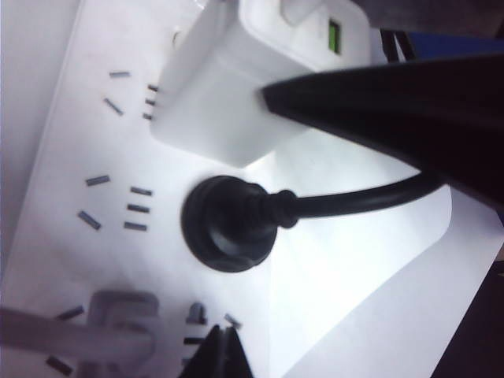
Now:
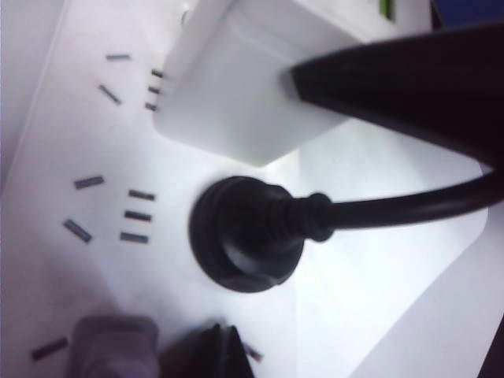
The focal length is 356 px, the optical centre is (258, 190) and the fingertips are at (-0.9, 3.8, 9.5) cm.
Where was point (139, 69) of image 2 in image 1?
[138, 84]
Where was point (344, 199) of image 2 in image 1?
[308, 195]
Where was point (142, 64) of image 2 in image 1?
[140, 80]
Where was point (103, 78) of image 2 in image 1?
[107, 92]
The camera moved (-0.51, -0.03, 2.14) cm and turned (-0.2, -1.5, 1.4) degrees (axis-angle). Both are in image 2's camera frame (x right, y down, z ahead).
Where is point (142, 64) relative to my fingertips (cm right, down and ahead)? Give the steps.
Match in image 1: (140, 80)
Lens distortion: small
With the camera's turn undone = (140, 80) rotated by (0.2, 1.5, -1.4) degrees = (147, 82)
Parallax in y = 82 - 64 = 18 px
Pixels from centre = 82 - 190 = -108 px
Depth = (focal length * move down - pixels from centre * move ahead) / parallax = (356 * (-0.03) - (-108) * 2.14) / 18 = (-10.68 - (-231.12)) / 18 = 220.44 / 18 = 12.2 cm
Right of the camera = (x - centre x) * depth / focal length = (142 - 258) * 12.2 / 356 = -4.0 cm
Down from the camera = (y - centre y) * depth / focal length = (64 - 190) * 12.2 / 356 = -4.3 cm
From the fingertips = (right, down, depth) - fingertips = (-4.0, -4.3, 12.2) - (-0.9, 3.8, 9.5) = (-3.1, -8.1, 2.7) cm
Would the fingertips close on that exact spot? no
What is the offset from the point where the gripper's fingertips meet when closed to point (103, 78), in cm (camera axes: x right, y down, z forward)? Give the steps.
Match in image 1: (107, 92)
Lens distortion: small
With the camera's turn undone = (107, 92) rotated by (0.2, 1.5, -1.4) degrees = (115, 95)
Parallax in y = 95 - 78 = 17 px
Pixels from centre = 95 - 190 = -95 px
Depth = (focal length * move down - pixels from centre * move ahead) / parallax = (356 * (-0.03) - (-95) * 2.14) / 17 = (-10.68 - (-203.3)) / 17 = 192.62 / 17 = 11.3 cm
Right of the camera = (x - centre x) * depth / focal length = (103 - 258) * 11.3 / 356 = -4.9 cm
Down from the camera = (y - centre y) * depth / focal length = (78 - 190) * 11.3 / 356 = -3.6 cm
From the fingertips = (right, down, depth) - fingertips = (-4.9, -3.6, 11.3) - (-0.9, 3.8, 9.5) = (-4.0, -7.4, 1.8) cm
Would the fingertips close on that exact spot? no
